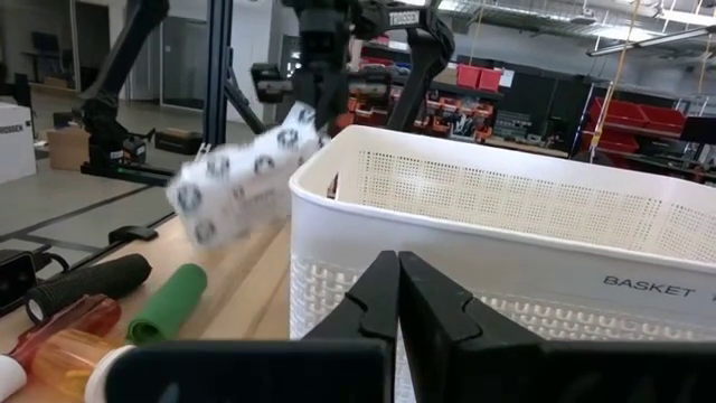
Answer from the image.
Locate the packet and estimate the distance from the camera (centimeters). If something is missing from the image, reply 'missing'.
(242, 168), 39 centimetres
